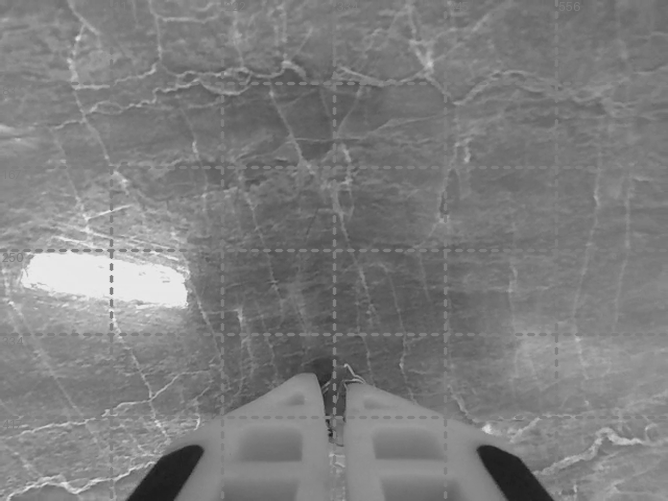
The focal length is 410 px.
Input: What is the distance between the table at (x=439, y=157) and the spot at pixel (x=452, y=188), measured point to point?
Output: 7 mm
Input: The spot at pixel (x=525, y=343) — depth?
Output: 98 mm
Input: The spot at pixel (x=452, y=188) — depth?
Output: 84 mm
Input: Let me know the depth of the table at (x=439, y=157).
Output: 82 mm
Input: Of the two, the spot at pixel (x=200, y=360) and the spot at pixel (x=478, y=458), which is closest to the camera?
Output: The spot at pixel (x=478, y=458)
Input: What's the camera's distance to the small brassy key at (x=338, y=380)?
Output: 89 mm
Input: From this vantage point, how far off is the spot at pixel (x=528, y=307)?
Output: 95 mm
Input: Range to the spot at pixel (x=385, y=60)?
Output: 75 mm
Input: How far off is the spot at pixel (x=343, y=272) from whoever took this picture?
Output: 88 mm
